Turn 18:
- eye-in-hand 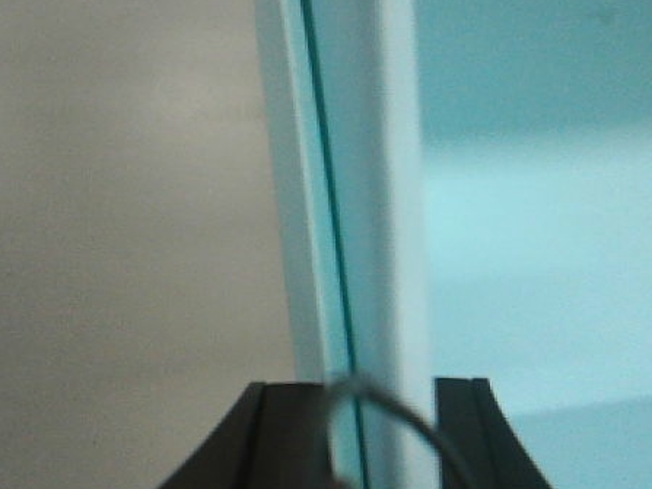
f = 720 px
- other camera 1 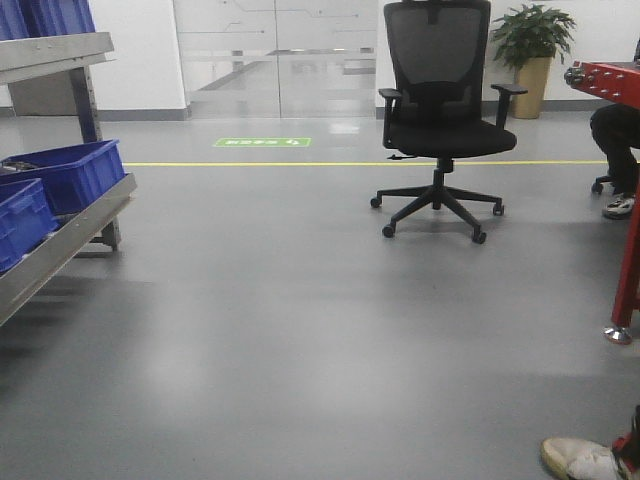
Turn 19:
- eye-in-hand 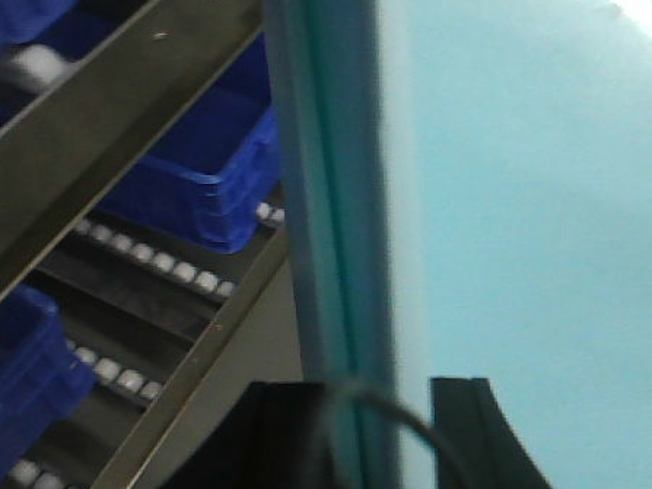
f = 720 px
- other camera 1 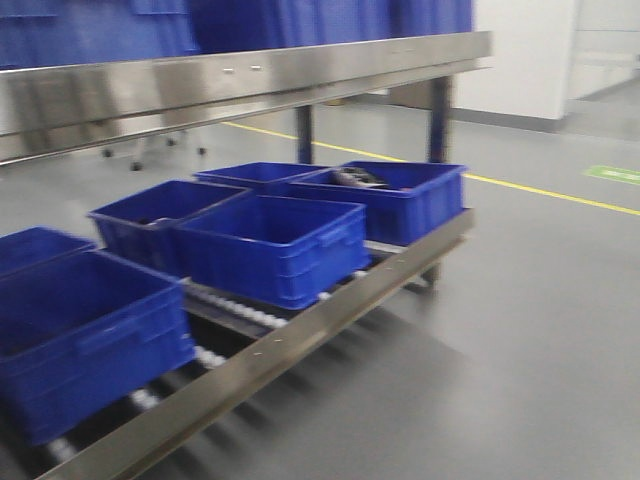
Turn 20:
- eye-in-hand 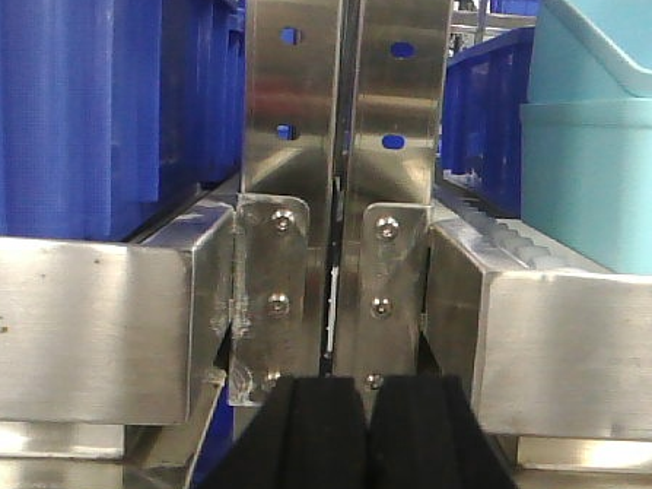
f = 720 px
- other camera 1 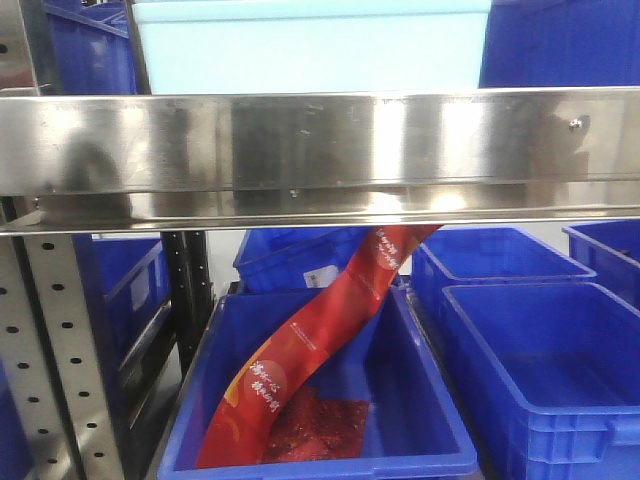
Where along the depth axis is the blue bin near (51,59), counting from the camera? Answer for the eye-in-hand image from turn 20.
29.8 cm
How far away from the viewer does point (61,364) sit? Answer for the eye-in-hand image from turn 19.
82.1 cm
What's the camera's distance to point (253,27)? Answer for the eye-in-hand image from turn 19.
57.6 cm
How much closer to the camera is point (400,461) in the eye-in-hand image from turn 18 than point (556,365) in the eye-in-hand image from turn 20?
20.6 cm
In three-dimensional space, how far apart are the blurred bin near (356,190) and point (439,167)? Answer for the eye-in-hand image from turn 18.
14.2 cm
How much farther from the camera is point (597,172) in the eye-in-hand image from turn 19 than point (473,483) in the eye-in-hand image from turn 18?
11.6 cm
